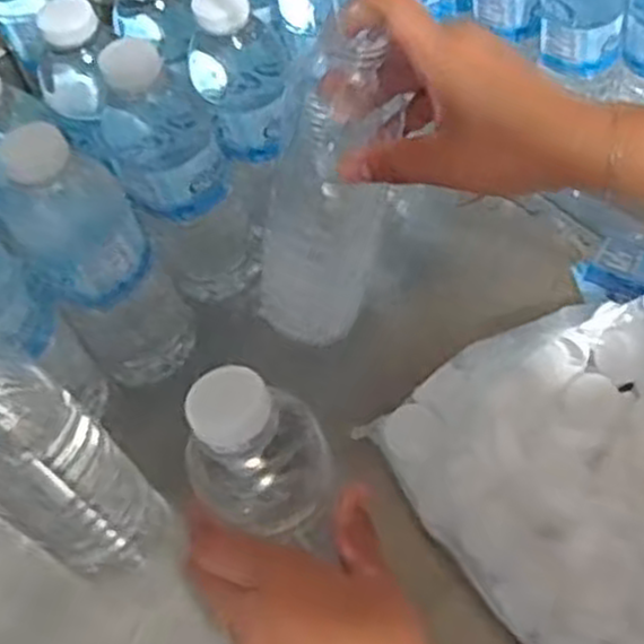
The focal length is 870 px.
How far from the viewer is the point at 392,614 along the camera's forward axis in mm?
389

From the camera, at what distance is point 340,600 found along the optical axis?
1.269ft

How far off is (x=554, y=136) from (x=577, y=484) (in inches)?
7.13

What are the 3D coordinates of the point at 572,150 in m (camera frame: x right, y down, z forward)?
(0.112, -0.076, 0.375)

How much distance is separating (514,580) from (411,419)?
0.106 m

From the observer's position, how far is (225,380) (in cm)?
35.2

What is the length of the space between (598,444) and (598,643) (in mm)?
95

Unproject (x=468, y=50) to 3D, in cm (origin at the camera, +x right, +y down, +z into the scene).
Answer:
(6.5, -12.2, 37.6)

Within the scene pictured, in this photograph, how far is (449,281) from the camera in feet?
1.986

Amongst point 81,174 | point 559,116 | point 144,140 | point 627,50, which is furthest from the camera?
point 627,50

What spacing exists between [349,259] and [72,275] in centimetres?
19.5

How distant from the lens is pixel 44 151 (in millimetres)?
443

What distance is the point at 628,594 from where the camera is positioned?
0.431m

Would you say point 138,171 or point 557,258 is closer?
point 138,171

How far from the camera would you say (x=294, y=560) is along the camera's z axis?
0.395 m

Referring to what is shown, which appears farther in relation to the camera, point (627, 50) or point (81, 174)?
point (627, 50)

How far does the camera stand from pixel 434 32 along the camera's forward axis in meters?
0.375

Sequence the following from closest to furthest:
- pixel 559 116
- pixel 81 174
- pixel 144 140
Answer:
pixel 559 116, pixel 81 174, pixel 144 140

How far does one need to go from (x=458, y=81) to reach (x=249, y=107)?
188 mm

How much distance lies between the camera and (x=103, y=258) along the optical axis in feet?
1.592

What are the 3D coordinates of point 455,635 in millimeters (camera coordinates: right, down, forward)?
(77, 176, 505)

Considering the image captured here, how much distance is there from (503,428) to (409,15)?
21.8cm

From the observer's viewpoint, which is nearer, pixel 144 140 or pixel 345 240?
pixel 144 140
